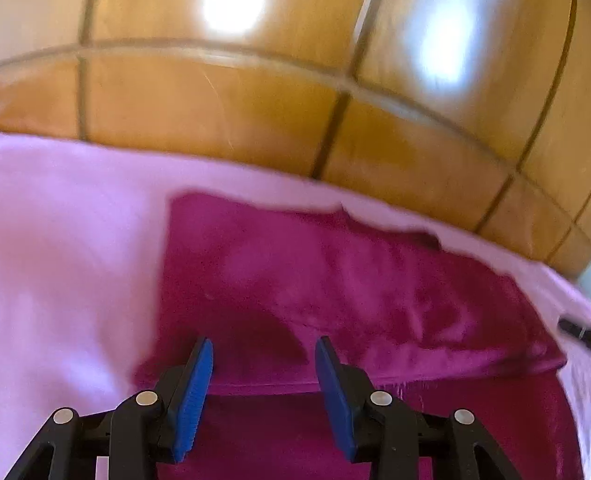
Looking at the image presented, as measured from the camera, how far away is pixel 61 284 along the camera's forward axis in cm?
15.1

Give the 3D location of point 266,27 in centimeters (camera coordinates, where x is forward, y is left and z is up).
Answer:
(30.2, 2.8, 28.0)

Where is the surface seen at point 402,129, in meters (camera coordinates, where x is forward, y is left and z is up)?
(0.402, -0.167, 0.172)

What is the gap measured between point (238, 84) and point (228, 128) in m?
0.067

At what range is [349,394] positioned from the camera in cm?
7.9

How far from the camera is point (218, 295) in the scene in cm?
16.7

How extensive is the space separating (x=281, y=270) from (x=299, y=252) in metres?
0.023

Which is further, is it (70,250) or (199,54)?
(199,54)

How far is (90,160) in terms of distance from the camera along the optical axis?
296mm

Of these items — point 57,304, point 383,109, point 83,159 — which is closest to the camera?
point 57,304

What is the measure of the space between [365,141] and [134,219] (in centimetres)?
33.6

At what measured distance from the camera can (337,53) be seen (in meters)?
0.330

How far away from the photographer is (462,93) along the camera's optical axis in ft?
1.181

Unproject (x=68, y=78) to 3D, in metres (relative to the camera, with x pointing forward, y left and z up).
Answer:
(0.280, 0.323, 0.259)

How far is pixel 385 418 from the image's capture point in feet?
0.212

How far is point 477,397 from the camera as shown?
0.578 feet

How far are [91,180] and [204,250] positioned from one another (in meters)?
0.197

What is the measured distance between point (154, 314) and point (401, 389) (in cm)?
17.1

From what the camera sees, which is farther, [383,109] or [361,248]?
[383,109]

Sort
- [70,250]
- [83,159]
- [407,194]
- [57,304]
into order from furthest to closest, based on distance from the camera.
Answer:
[407,194] → [83,159] → [70,250] → [57,304]

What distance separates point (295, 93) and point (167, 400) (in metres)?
0.388

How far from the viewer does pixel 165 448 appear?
0.172 ft

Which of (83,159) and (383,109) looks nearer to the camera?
(83,159)
